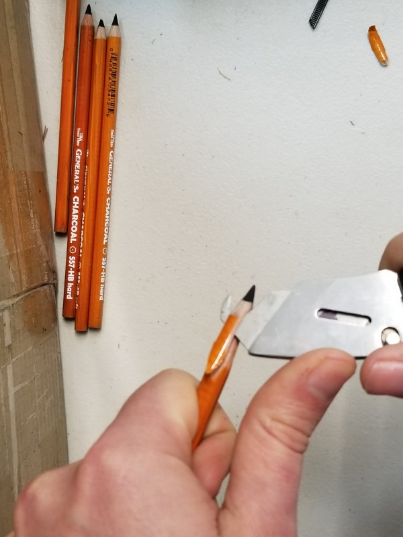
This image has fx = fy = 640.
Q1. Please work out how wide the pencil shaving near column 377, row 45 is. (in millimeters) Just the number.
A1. 7

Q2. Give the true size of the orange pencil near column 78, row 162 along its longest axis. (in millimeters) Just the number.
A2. 175

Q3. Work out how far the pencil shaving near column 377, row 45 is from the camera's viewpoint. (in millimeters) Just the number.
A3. 341

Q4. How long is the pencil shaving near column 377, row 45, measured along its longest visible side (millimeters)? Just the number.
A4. 23

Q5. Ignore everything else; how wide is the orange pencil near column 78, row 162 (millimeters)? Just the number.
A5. 6

